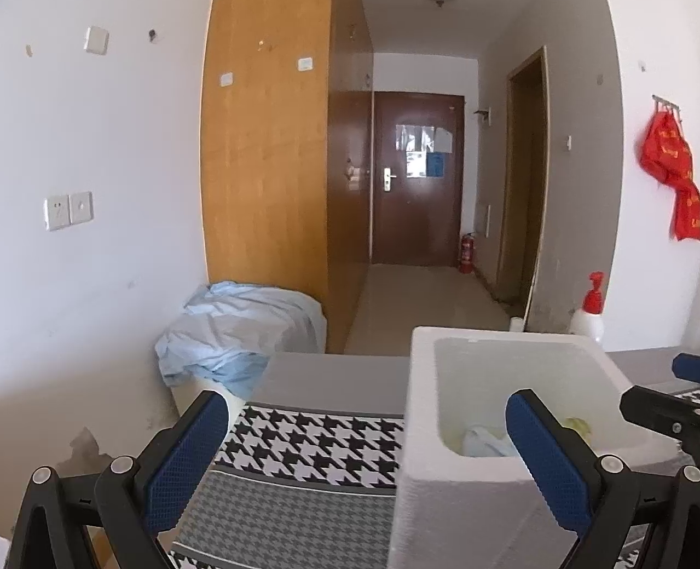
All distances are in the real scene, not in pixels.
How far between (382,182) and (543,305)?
238.6cm

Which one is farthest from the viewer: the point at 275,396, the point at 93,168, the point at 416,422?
the point at 93,168

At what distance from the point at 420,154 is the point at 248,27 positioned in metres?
2.732

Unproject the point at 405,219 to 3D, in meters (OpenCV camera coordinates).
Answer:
(0.636, -0.743, 3.786)

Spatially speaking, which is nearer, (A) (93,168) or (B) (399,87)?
(A) (93,168)

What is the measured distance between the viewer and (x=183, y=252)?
1.297m

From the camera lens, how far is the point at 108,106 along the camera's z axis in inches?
29.18

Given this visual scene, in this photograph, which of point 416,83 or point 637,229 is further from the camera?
point 416,83

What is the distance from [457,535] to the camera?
14.5 cm

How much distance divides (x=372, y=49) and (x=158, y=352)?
3643mm

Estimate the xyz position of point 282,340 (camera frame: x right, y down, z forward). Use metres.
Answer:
(-0.235, 0.192, 1.137)

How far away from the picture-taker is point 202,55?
3.787ft

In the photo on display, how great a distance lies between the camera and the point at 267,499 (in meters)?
0.283

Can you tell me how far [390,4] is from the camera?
2045mm

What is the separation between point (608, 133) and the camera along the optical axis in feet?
3.537

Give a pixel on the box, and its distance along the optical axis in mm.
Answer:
(429, 494), 136 mm

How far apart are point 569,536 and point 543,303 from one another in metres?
2.020

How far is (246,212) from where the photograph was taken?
140.2cm
